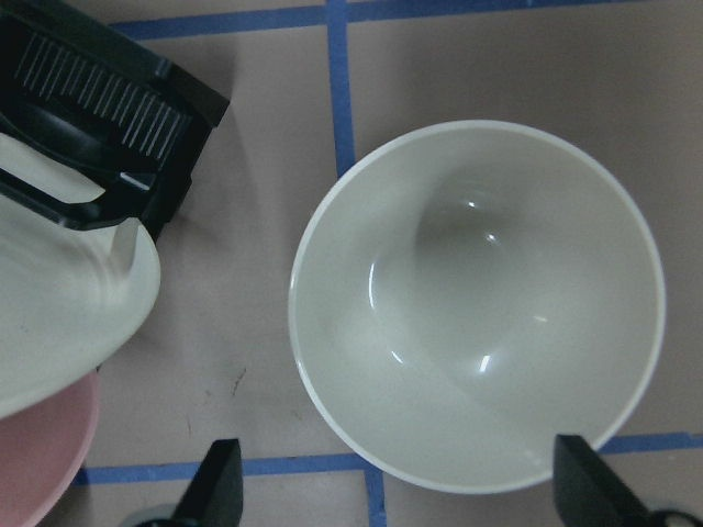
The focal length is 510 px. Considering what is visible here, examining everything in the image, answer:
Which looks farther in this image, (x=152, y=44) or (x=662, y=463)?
(x=662, y=463)

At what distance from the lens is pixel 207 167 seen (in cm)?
24.6

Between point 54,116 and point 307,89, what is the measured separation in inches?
4.71

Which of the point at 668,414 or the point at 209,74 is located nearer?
the point at 209,74

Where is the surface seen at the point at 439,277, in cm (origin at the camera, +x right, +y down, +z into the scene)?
(4.1, 0.7, 24.8)

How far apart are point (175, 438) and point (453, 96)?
0.727ft

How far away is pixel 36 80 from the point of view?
0.777 ft

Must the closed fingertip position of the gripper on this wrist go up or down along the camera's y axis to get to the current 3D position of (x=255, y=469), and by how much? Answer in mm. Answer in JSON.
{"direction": "down", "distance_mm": 52}

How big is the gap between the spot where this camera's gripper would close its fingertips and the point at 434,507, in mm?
133

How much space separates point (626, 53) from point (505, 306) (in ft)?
0.430

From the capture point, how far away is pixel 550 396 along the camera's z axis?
0.826 feet

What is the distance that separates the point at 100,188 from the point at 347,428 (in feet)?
0.504

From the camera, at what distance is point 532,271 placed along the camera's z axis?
0.809 ft

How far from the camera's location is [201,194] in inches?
9.74

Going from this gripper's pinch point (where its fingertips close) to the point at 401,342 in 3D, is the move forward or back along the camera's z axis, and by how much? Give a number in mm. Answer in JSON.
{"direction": "forward", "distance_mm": 93}

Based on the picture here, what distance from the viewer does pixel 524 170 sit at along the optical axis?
0.229 m

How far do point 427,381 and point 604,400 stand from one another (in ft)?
0.275

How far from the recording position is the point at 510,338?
0.253m

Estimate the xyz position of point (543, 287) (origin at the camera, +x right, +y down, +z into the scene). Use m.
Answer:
(0.091, 0.012, 0.248)

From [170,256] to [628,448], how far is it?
0.256 m

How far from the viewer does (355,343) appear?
0.252 meters

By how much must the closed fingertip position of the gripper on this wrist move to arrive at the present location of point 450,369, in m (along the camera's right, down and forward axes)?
(0.036, -0.005, 0.094)

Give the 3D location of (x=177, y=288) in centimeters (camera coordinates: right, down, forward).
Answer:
(-8.9, 1.3, 25.3)

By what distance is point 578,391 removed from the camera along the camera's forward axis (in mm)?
248
